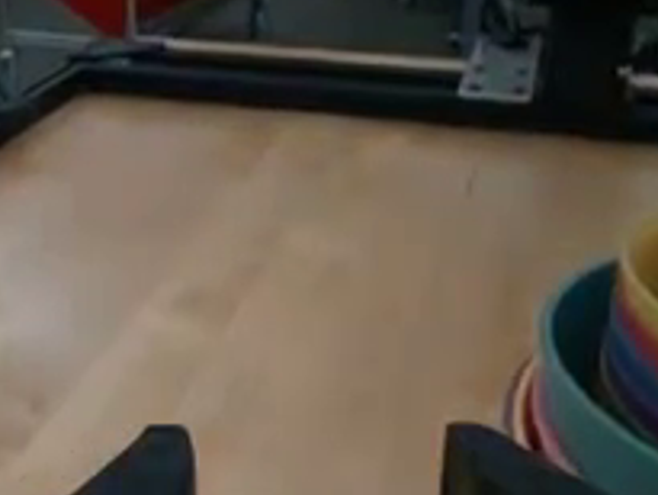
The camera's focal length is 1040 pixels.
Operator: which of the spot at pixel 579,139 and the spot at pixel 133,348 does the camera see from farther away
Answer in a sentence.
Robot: The spot at pixel 579,139 is further away.
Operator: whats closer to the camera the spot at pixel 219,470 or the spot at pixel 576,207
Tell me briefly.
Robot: The spot at pixel 219,470, it seems.
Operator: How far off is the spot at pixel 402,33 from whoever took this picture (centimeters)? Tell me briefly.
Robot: 385.3 centimeters from the camera.
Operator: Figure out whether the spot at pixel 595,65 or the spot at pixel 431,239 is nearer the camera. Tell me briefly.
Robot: the spot at pixel 431,239
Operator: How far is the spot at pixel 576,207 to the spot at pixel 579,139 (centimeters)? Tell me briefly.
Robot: Around 12.9 centimeters.
